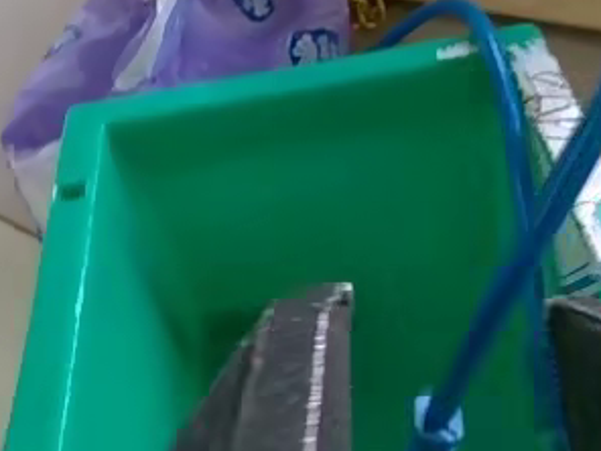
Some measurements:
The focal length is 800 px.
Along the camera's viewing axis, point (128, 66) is 0.295 metres out.
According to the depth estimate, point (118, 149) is 0.208 metres from the camera.
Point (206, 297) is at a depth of 0.229 metres.
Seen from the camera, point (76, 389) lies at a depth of 0.147 metres.
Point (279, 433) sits 0.069 metres from the camera.
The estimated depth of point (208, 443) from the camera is 0.071 metres.
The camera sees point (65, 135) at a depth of 0.207 metres.
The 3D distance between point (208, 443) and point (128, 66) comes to 0.242 metres.
